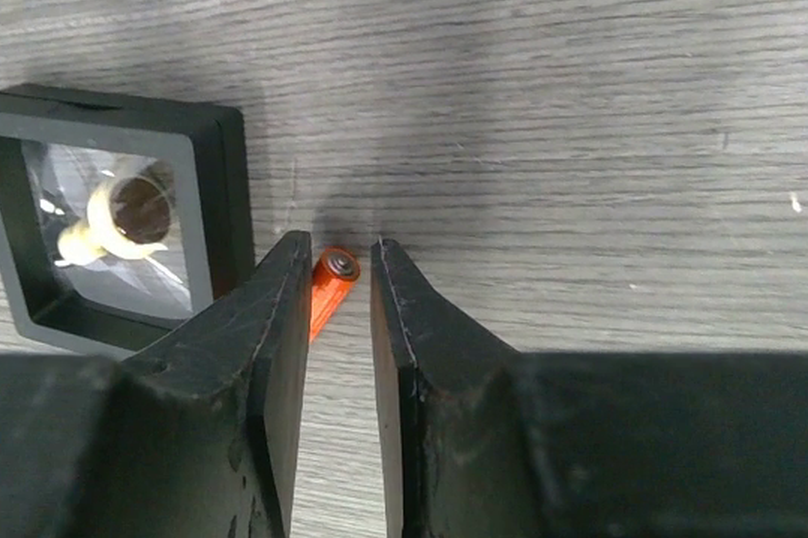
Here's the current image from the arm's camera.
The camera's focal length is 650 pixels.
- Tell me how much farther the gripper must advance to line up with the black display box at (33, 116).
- 0.024 metres.
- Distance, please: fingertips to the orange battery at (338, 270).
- 0.006 metres.
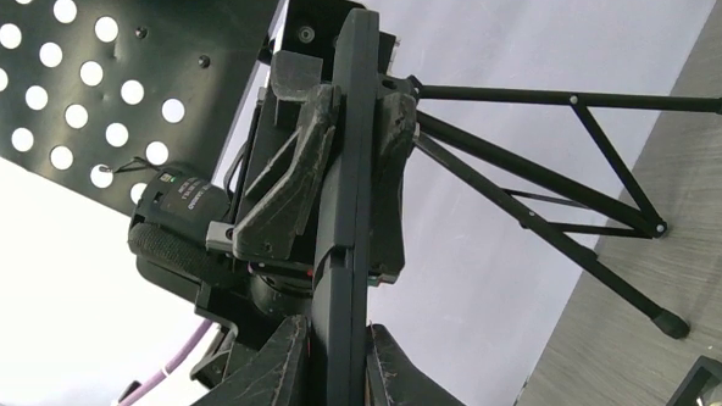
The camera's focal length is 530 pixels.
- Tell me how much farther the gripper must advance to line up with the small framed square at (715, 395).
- 0.087 metres.
